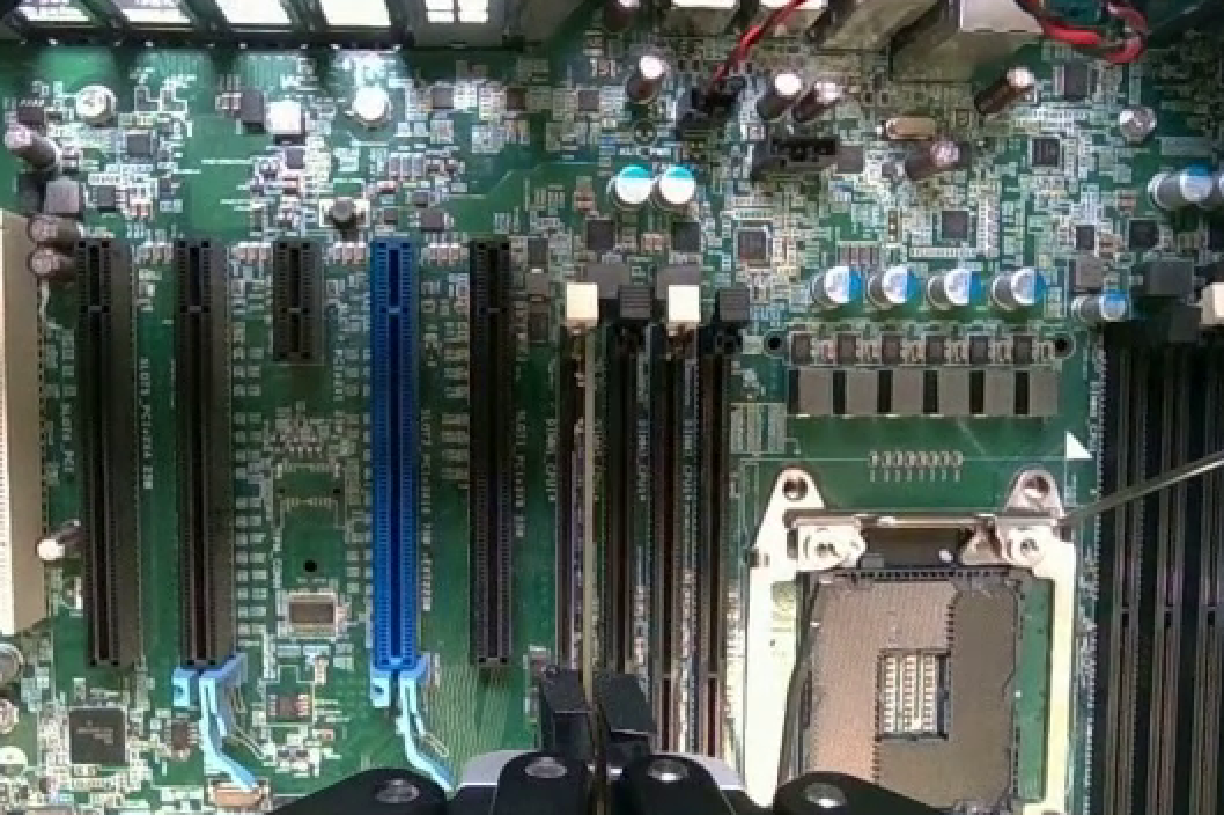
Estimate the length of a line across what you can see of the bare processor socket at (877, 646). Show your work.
Real size ~ 7.7 cm
Edges: (748, 639), (1072, 658)
Apparent size = sqrt((1072 - 748)**2 + (658 - 639)**2) = 325 px
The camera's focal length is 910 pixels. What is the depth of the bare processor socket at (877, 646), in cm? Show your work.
Depth = focal length * real size / apparent size = 910 * 7.7 / 325 = 21.6 cm
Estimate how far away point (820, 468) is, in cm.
20.4
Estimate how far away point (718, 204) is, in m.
0.20
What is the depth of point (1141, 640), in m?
0.21
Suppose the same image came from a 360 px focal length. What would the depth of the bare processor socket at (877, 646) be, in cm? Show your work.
Depth = focal length * real size / apparent size = 360 * 7.7 / 325 = 8.5 cm
